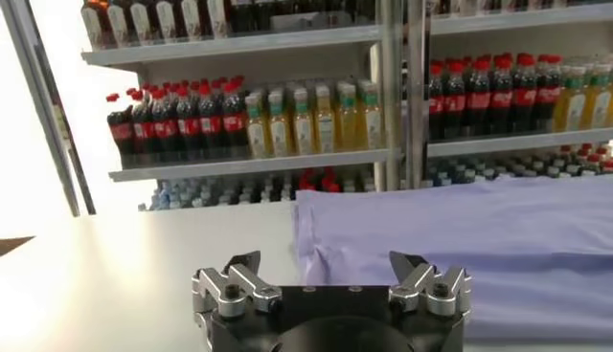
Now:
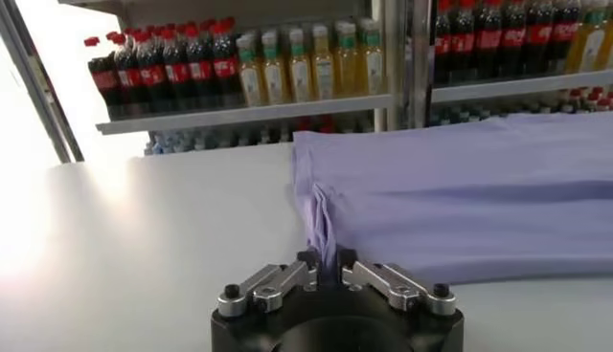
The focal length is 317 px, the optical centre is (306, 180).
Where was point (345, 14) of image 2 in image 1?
[346, 73]
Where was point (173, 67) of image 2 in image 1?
[185, 121]
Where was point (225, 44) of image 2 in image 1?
[234, 101]
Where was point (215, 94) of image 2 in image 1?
[223, 146]
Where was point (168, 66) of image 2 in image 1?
[180, 120]
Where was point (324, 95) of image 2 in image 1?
[325, 148]
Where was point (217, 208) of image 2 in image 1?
[223, 263]
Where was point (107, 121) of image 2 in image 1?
[119, 169]
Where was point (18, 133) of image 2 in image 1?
[31, 177]
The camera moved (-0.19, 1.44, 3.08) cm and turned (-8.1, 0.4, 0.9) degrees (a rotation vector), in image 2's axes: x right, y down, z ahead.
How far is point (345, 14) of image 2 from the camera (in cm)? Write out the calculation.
Same point in image 1: (346, 73)
Lens distortion: small
With the camera's turn undone = (346, 73) rotated by (8.1, -0.4, -0.9) degrees = (344, 20)
Shift in y = 20 - 14 = 6 px, too small to triangulate
Estimated depth: about 115.9 cm
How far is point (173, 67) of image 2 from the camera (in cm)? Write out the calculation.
Same point in image 1: (185, 121)
Lens distortion: small
With the camera's turn undone = (185, 121) rotated by (8.1, -0.4, -0.9) degrees = (177, 75)
Shift in y = 75 - 67 = 8 px, too small to triangulate
Estimated depth: about 89.1 cm
